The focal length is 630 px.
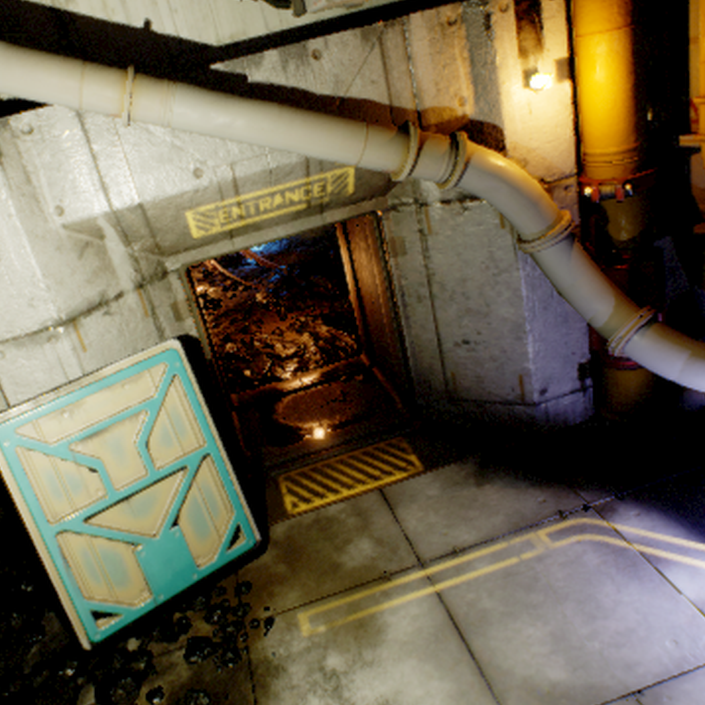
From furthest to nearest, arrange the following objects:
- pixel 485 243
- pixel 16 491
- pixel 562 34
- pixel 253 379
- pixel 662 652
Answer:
pixel 253 379 → pixel 485 243 → pixel 562 34 → pixel 16 491 → pixel 662 652

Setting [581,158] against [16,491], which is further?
[581,158]

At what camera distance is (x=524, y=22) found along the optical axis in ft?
16.5

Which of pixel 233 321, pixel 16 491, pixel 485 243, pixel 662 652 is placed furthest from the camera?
pixel 233 321

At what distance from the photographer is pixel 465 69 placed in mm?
5072

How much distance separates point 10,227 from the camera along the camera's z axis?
14.5 feet

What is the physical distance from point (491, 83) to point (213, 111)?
2.27 meters

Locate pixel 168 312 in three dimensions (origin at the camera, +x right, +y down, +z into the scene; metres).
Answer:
(-1.69, -0.38, 5.59)

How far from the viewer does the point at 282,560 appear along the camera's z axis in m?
5.62

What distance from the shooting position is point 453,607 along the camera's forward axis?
16.0 feet

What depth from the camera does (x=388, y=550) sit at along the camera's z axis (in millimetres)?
5509

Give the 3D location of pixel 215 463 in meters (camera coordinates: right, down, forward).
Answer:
(-1.18, 0.92, 5.30)

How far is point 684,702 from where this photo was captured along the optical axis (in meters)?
4.03

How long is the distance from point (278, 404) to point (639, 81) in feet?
16.7

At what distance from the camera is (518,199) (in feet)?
16.9

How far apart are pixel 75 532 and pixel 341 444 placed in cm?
292

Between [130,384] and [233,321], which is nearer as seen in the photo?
[130,384]

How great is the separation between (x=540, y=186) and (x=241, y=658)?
4376 millimetres

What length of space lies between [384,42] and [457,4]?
645 millimetres

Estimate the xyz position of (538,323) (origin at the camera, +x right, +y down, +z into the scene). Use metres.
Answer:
(1.70, -0.29, 6.03)

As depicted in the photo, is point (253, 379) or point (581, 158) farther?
point (253, 379)

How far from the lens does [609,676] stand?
13.9 feet

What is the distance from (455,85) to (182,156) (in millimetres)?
2285
